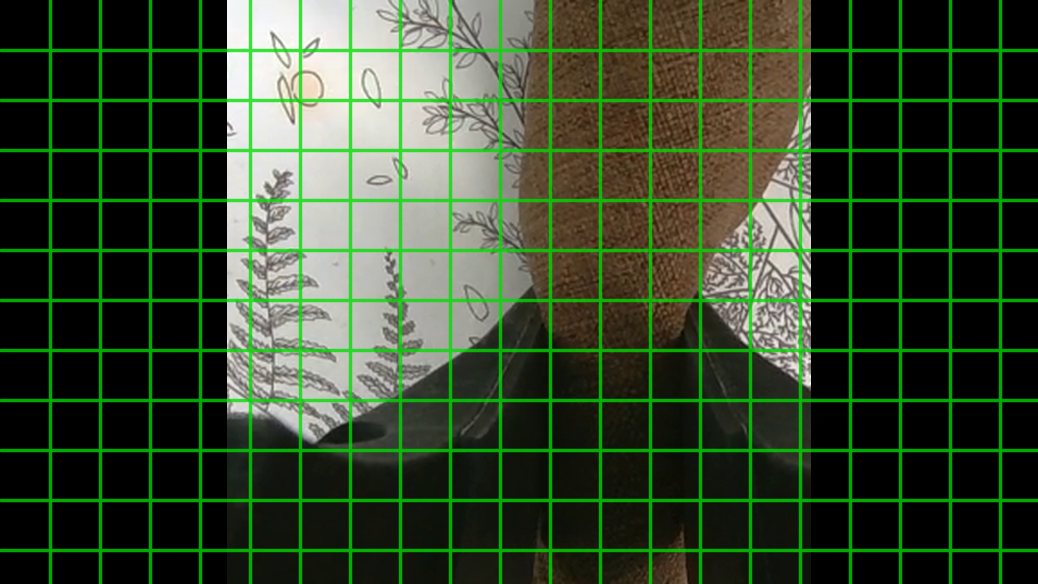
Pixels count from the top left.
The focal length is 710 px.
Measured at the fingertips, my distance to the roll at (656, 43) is six centimetres.
